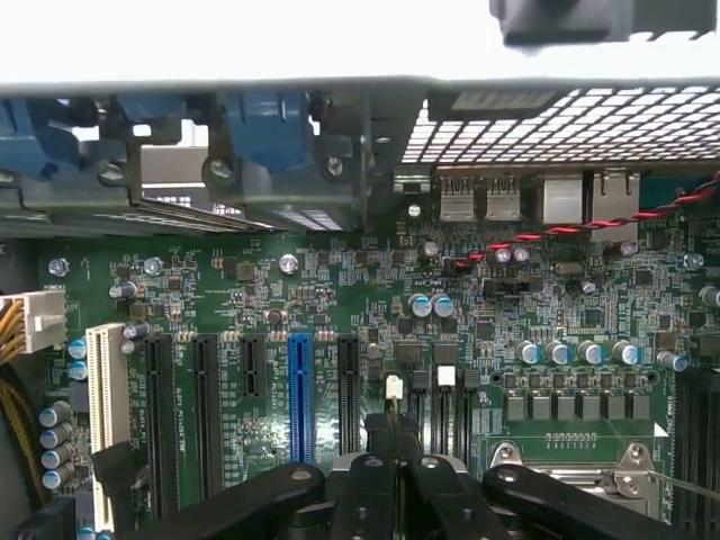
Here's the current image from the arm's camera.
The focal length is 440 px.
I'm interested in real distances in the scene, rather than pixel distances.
the spot at pixel (207, 494) to the spot at pixel (575, 362) dist ... 17.2 cm
estimated 3D distance, the spot at pixel (654, 501) to the spot at pixel (483, 456) ... 7.7 cm
camera range to the spot at pixel (207, 494) ... 19.6 cm
deeper of the spot at pixel (483, 456) and the spot at pixel (389, 477) ... the spot at pixel (483, 456)
Distance (the spot at pixel (389, 477), the spot at pixel (35, 268)) ... 18.6 cm
the spot at pixel (35, 268) range from camera ... 19.4 cm
camera-to-spot at pixel (392, 228) distance ... 19.0 cm
